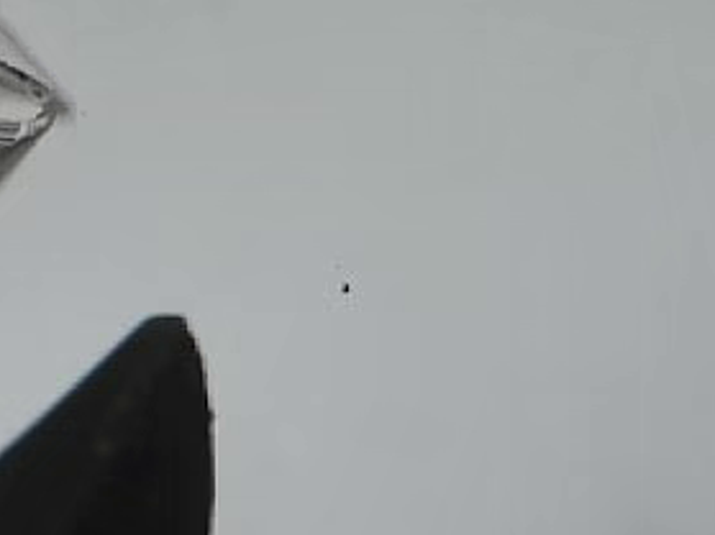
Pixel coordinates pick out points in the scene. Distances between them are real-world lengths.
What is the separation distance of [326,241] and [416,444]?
6.9cm

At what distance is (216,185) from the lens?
39.2 cm

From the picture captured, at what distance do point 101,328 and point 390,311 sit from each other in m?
0.082

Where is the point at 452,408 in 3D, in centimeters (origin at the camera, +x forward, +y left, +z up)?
(35.1, -2.6, -3.9)

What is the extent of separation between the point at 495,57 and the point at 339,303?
0.100m

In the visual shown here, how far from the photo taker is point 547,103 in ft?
1.297

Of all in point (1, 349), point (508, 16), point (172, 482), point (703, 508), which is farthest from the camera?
point (508, 16)

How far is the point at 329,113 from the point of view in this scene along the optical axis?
1.316 feet

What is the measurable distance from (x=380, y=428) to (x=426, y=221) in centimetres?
6.6

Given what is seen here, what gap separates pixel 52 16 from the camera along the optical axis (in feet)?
1.409

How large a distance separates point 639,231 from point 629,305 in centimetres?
2.5

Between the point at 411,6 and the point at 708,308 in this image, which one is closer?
the point at 708,308

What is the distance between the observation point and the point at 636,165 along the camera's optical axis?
1.253ft

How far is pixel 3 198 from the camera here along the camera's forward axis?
397mm

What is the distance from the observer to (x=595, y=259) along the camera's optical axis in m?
0.368

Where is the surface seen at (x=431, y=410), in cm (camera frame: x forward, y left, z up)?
(35.2, -2.1, -3.9)

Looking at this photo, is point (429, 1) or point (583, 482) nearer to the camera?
point (583, 482)

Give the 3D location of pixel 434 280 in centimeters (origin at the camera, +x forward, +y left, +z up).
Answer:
(37.0, -2.2, -0.4)

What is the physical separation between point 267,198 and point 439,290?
6.2 cm

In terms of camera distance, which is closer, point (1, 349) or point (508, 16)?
point (1, 349)

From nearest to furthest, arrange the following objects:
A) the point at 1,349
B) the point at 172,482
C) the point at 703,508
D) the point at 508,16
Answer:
1. the point at 172,482
2. the point at 703,508
3. the point at 1,349
4. the point at 508,16

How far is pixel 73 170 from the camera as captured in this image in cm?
39.9

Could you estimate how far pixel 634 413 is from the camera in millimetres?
346
